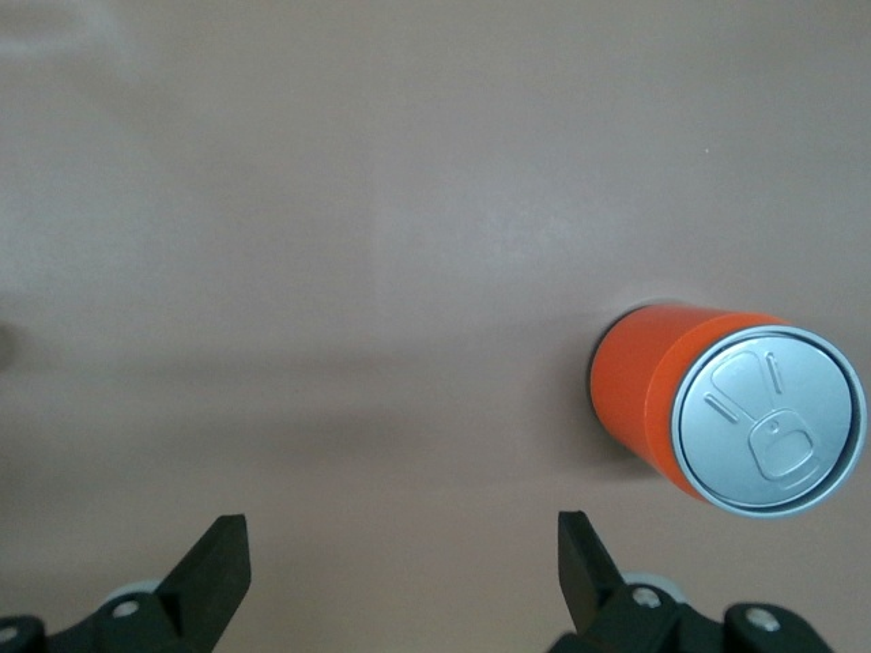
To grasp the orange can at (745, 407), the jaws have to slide right.
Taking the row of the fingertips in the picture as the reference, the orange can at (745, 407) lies above it.
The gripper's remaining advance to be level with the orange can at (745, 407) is 26.3 centimeters.
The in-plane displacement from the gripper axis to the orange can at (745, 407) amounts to 26.6 centimeters right and 3.6 centimeters down.
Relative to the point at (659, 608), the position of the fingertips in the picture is higher.
